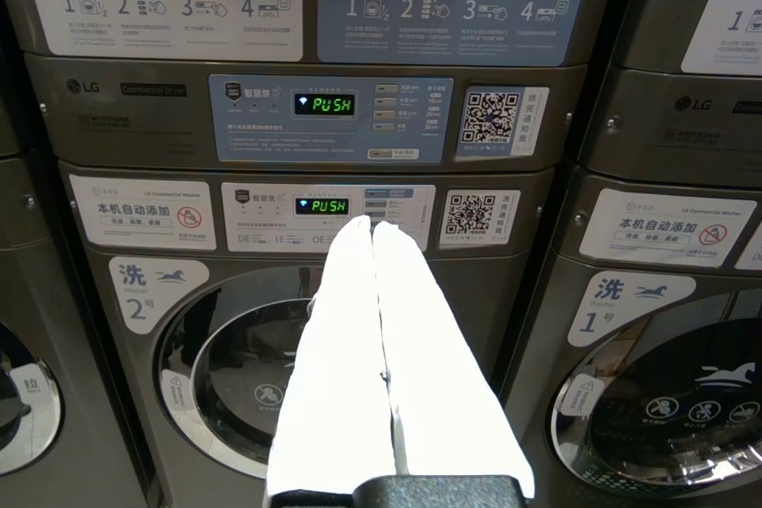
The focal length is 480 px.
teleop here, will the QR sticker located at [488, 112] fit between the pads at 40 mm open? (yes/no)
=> No
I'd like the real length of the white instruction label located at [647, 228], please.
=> Somewhere around 195 mm.
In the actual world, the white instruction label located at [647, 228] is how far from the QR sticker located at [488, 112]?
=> Looks like 282 mm.
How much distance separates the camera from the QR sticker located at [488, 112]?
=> Roughly 584 mm.
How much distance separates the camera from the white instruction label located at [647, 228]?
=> 651 mm or so.
